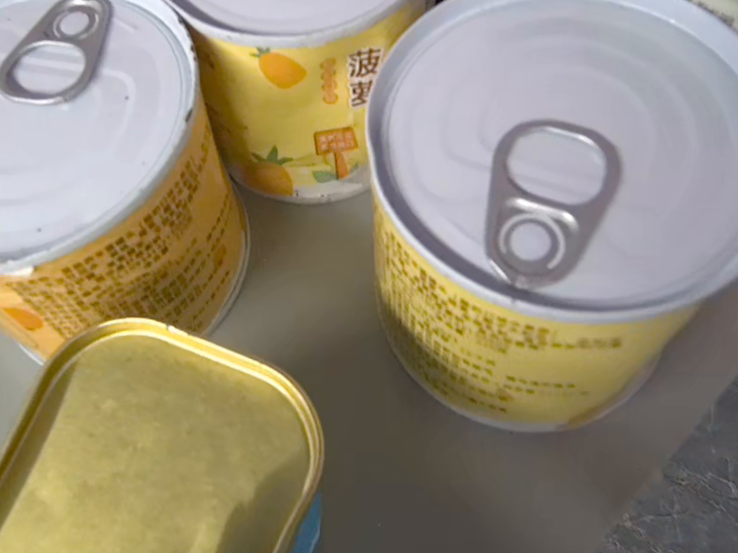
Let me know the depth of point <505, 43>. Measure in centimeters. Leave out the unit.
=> 13.2
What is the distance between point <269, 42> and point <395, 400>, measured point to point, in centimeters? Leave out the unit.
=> 8.6
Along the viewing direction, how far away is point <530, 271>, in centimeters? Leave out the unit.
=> 11.1
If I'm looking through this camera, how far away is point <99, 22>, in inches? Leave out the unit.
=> 5.5
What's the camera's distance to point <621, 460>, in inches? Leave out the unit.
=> 6.2
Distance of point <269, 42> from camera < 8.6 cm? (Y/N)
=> N.
